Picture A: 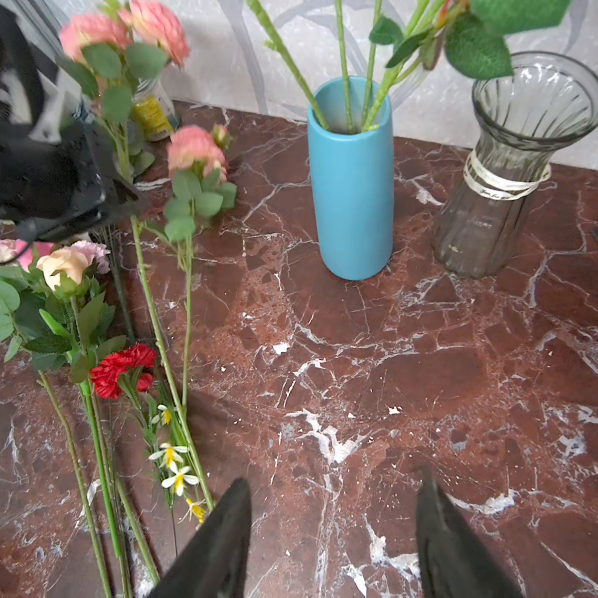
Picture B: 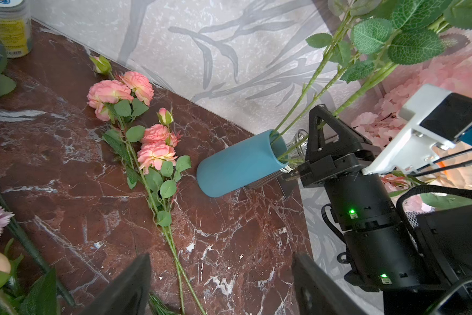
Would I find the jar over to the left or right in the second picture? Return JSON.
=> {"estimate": "left"}
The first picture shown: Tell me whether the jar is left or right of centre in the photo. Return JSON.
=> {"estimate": "right"}
